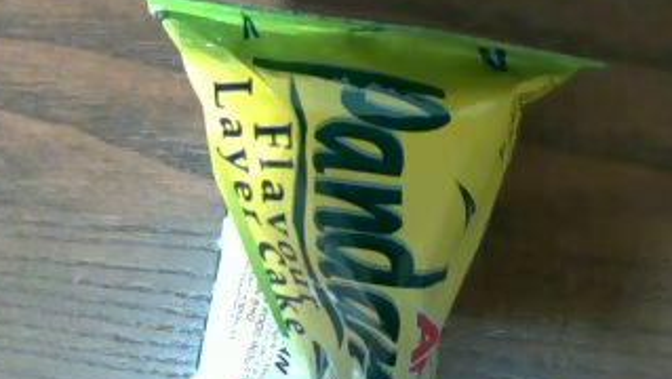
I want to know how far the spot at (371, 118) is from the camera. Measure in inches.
Somewhere near 3.2 in.
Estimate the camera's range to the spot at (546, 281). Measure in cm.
11.2 cm from the camera.
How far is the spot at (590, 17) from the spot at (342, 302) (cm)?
I'd say 5.9 cm.
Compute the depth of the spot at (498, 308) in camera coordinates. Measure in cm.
Maybe 11.4 cm.
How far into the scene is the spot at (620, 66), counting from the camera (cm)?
Estimated at 10.6 cm.
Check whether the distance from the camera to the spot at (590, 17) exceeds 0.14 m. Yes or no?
No
